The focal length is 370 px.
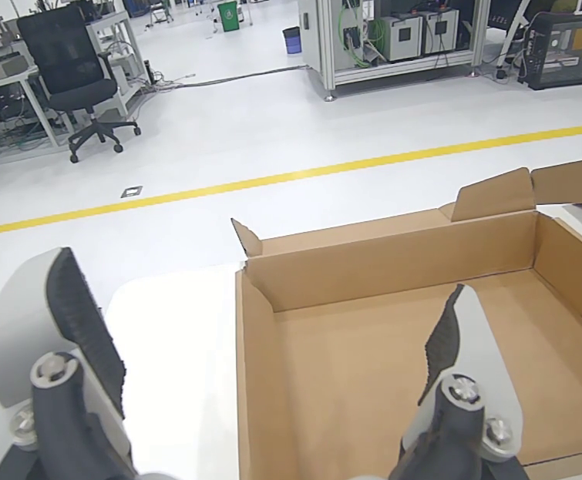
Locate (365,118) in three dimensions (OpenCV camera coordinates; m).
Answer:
(0.520, -0.857, 2.713)

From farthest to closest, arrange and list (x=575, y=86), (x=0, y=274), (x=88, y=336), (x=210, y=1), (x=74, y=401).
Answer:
(x=210, y=1) → (x=575, y=86) → (x=0, y=274) → (x=88, y=336) → (x=74, y=401)

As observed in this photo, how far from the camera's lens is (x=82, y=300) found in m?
0.10

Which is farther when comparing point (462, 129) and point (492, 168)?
point (462, 129)

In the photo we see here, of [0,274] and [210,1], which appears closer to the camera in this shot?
[0,274]

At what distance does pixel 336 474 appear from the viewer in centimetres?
26.3

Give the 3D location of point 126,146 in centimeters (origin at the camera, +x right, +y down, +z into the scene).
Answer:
(-135.2, -78.0, 298.8)

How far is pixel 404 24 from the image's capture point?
2.86 meters

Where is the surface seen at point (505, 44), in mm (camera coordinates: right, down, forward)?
(1592, -1456, 2888)

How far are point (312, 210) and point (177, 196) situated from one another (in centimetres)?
84.7

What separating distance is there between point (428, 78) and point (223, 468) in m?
3.44

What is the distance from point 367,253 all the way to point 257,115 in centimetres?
287.7

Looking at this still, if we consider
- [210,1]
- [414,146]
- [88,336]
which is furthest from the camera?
[210,1]

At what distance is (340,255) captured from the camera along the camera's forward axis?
392mm

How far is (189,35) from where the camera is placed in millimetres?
5751

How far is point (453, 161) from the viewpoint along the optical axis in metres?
2.09

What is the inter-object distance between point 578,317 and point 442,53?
3239 millimetres

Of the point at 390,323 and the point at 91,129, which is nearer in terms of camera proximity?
the point at 390,323

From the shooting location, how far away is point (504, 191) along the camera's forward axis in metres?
0.44

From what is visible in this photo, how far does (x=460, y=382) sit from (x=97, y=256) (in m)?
2.02

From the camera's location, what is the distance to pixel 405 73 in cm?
305.3

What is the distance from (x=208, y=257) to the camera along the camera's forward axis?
1.71 meters

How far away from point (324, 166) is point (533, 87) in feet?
5.68
